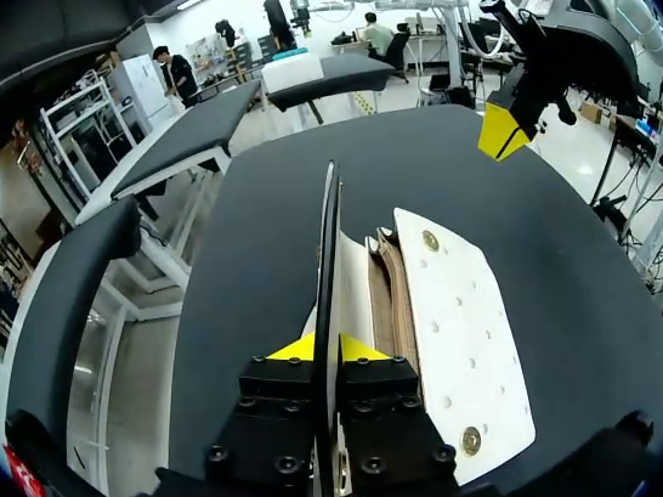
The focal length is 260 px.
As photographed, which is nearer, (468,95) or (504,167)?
(504,167)

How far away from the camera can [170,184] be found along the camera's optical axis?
2.689 meters

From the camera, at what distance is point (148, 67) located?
2832mm

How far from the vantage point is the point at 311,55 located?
1140 mm

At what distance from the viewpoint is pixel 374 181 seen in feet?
1.424

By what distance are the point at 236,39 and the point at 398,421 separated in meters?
5.421

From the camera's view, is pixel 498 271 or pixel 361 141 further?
pixel 361 141

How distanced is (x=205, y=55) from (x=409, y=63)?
13.428ft

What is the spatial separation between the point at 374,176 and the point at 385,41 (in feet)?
13.521

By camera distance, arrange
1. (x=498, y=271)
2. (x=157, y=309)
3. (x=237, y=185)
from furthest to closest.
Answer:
(x=157, y=309) → (x=237, y=185) → (x=498, y=271)

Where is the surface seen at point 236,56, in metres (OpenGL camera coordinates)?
(-1.751, 3.543, -3.534)

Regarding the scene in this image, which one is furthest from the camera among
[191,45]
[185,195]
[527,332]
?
[191,45]

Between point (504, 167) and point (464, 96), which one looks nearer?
point (504, 167)

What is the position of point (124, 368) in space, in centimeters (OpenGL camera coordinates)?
(-134.8, -79.7, -113.1)

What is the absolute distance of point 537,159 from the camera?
15.26 inches

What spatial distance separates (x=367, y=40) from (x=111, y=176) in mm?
4462

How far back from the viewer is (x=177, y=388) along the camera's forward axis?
0.831 feet

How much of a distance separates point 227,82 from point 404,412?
547.2 cm

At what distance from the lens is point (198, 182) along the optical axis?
7.713ft

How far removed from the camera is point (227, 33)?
3062 millimetres

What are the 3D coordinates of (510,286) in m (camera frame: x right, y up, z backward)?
(0.214, -0.046, -0.251)

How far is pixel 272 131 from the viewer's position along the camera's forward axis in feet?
9.190

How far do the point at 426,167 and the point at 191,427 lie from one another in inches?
21.34
